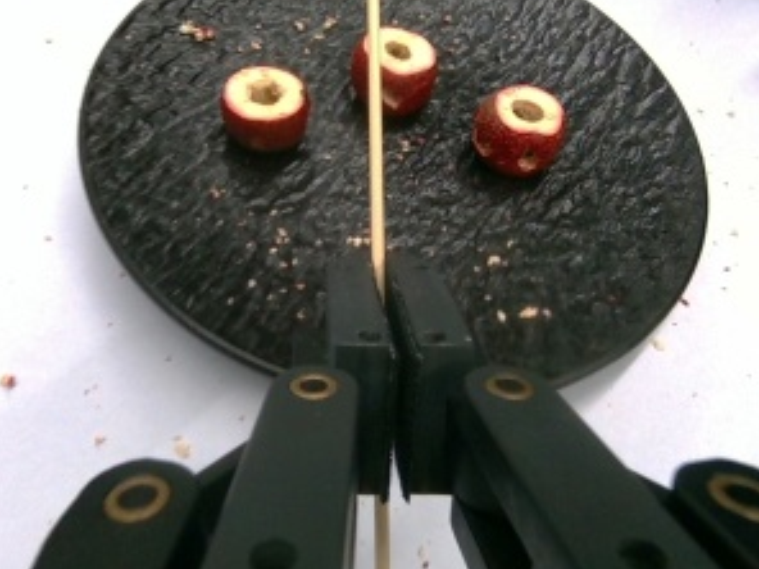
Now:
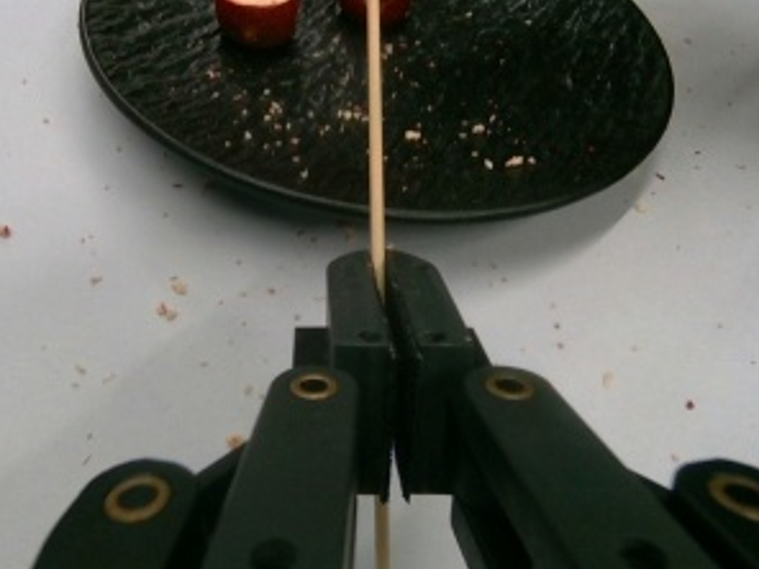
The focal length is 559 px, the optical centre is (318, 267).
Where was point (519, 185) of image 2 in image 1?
[531, 347]
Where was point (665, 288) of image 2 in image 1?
[675, 446]
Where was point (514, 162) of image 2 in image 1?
[528, 314]
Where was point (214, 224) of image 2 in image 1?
[217, 370]
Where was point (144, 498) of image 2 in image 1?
on the gripper
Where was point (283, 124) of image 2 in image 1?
[289, 260]
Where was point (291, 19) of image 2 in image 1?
[300, 127]
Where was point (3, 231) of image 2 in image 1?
[8, 382]
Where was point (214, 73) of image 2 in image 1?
[218, 190]
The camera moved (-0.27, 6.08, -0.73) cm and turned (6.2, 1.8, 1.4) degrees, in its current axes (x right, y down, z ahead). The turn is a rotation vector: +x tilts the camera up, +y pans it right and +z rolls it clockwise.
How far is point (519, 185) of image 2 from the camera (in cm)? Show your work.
Match in image 1: (531, 347)
Lens distortion: small
With the camera's turn undone = (531, 347) rotated by (-6.2, -1.8, -1.4) degrees = (518, 404)
Parallax in y = 404 - 185 = 219 px
Pixels from centre = 404 - 267 = 137 px
Depth = (focal length * move down - pixels from centre * move ahead) / parallax = (559 * 6.08 - 137 * (-0.73)) / 219 = (3398.72 - (-100.01)) / 219 = 3498.73 / 219 = 16.0 cm
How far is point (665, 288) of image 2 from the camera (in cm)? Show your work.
Match in image 1: (675, 446)
Lens distortion: small
With the camera's turn undone = (675, 446) rotated by (-6.2, -1.8, -1.4) degrees = (670, 502)
Parallax in y = 502 - 288 = 214 px
Pixels from centre = 502 - 267 = 235 px
Depth = (focal length * move down - pixels from centre * move ahead) / parallax = (559 * 6.08 - 235 * (-0.73)) / 214 = (3398.72 - (-171.55)) / 214 = 3570.27 / 214 = 16.7 cm
